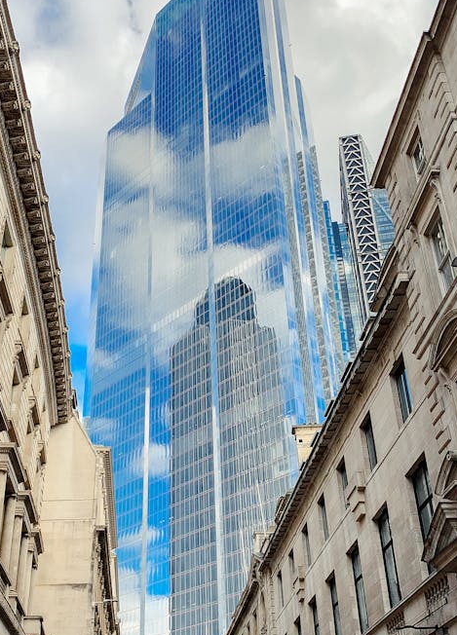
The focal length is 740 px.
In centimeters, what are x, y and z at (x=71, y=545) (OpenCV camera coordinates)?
(-786, 1144, 3637)

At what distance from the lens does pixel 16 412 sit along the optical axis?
2727 cm

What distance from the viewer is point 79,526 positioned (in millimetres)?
37086

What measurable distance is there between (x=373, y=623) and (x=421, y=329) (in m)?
9.21

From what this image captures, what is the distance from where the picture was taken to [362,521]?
24088 millimetres

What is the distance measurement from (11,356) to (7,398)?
1806 millimetres

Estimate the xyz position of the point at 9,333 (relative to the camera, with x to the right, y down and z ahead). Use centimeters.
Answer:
(-774, 58, 2610)

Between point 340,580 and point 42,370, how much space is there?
16674 mm

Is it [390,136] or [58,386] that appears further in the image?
[58,386]

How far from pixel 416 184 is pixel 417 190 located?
0.78 metres

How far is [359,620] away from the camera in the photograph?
2412 cm

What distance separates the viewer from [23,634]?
26471 mm

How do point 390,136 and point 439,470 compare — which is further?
point 390,136

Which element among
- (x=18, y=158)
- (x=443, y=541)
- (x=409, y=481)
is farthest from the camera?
(x=18, y=158)

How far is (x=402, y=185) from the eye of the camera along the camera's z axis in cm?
2156

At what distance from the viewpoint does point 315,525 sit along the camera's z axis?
31020 millimetres

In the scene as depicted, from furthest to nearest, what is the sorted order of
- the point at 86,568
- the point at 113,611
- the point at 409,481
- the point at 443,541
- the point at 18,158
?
the point at 113,611
the point at 86,568
the point at 18,158
the point at 409,481
the point at 443,541

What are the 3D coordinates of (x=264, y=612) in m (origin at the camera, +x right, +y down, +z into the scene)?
(2.11, 17.18, 42.30)

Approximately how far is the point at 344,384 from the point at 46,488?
19498mm

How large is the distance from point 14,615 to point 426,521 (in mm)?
14198

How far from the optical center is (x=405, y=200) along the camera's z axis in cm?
2128

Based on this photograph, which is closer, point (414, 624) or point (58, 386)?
point (414, 624)

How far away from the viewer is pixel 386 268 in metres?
22.7
